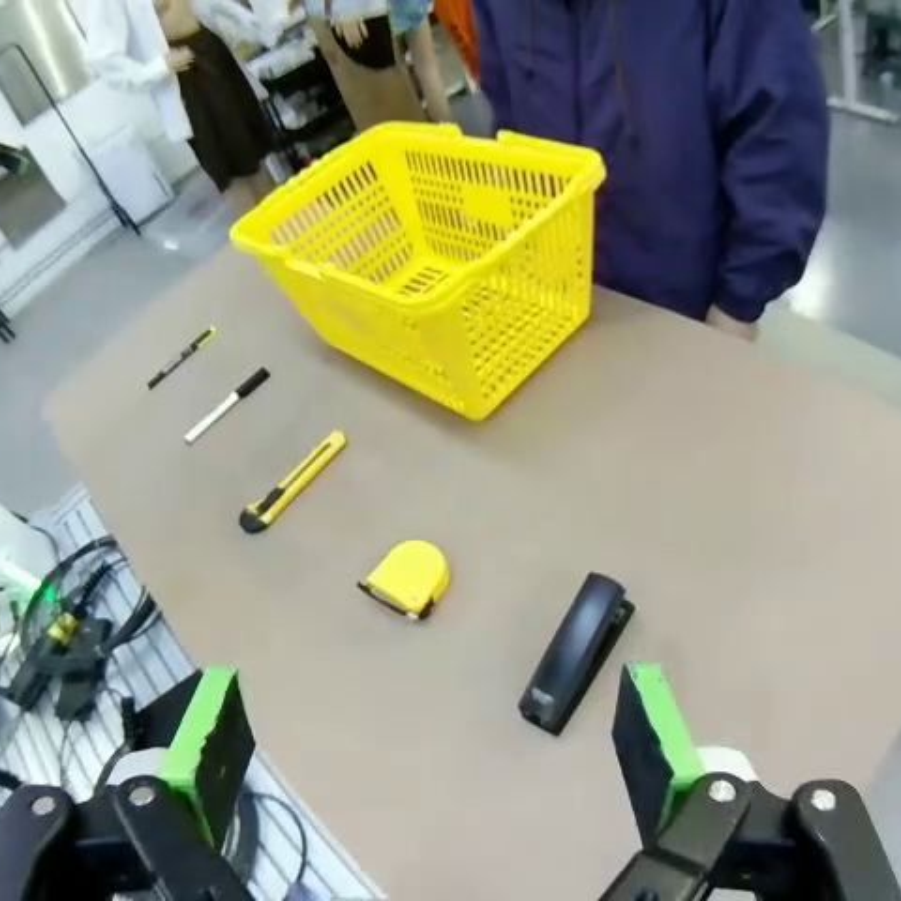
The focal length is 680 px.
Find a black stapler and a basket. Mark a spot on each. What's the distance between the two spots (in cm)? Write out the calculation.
Black stapler: at (594, 624), depth ≈ 46.1 cm
Basket: at (430, 248), depth ≈ 86.9 cm
Difference in the image plane ≈ 41.4 cm
Depth difference = 86.9 - 46.1 = 40.8 cm
Distance = sqrt(difference in the image plane^2 + depth difference^2) = sqrt(41.4^2 + 40.8^2) = 58.1 cm
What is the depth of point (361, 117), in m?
2.17
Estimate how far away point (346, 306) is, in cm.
65.4
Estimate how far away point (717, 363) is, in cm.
63.0
